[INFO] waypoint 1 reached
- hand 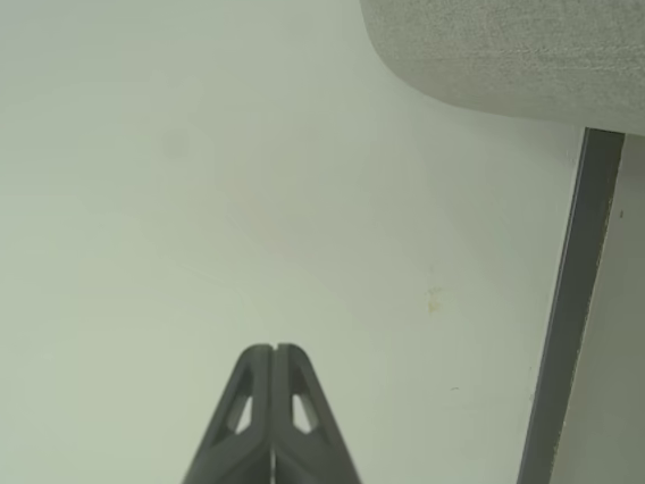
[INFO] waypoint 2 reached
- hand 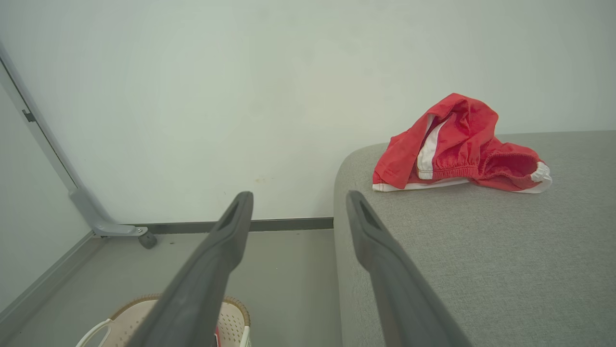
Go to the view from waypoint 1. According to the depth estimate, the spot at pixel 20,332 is 58.7 cm from the camera.
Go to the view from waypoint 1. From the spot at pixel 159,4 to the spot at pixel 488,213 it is 39.8 cm.
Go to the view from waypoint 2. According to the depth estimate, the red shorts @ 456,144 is 33.1 cm from the camera.
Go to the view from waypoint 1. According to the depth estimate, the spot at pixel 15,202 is 55.2 cm from the camera.
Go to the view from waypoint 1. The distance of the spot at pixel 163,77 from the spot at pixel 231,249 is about 18.0 cm.
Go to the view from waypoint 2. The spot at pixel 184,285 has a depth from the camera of 6.7 cm.
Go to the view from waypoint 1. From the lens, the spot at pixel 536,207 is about 66.5 cm away.
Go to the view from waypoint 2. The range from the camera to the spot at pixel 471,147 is 32.1 cm.
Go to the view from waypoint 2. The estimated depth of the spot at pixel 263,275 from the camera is 69.8 cm.
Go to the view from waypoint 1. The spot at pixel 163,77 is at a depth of 55.1 cm.
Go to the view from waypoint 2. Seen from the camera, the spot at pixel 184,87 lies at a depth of 60.3 cm.
